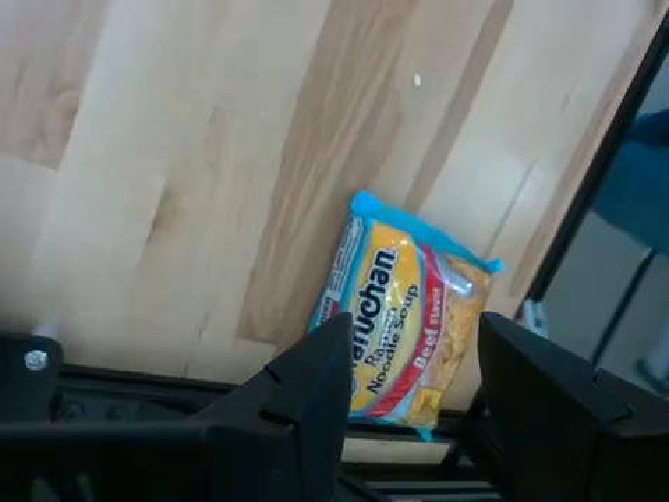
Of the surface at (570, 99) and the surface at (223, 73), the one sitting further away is the surface at (570, 99).
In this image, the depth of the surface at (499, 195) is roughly 32 cm.
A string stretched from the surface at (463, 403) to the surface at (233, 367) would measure 19 cm.
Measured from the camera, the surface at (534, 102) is 30 cm away.
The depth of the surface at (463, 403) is 36 cm.
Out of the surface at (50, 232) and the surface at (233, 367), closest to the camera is the surface at (50, 232).
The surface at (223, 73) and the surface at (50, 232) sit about 11 cm from each other.
